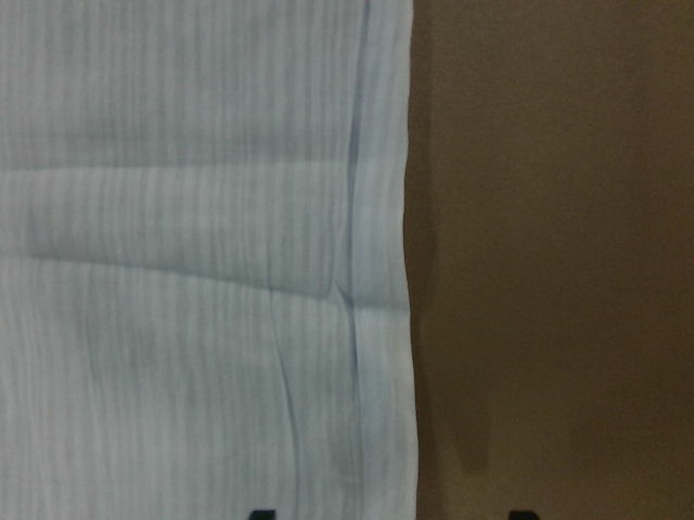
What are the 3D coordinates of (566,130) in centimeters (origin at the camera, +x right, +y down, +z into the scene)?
(6.7, -3.9, 15.3)

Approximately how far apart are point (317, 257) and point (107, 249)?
6.4 centimetres

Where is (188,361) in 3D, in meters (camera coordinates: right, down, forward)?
(-0.050, 0.032, 0.156)

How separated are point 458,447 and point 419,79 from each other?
116 millimetres

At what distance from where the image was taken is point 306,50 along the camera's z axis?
0.493 ft

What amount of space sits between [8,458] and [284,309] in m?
0.100

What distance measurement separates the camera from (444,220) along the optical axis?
155 millimetres

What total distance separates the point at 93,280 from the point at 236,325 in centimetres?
4.6

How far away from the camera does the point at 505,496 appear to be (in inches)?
6.36

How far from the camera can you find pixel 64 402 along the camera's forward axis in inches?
6.18

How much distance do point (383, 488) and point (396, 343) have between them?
47 mm

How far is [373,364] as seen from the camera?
15.5 centimetres

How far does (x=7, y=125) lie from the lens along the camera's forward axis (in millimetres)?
150

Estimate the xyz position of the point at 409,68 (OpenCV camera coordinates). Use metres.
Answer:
(0.018, -0.057, 0.150)

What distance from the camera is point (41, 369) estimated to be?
0.512ft

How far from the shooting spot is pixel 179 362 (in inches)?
6.16

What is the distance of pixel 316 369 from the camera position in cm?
15.7

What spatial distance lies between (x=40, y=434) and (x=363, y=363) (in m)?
0.105
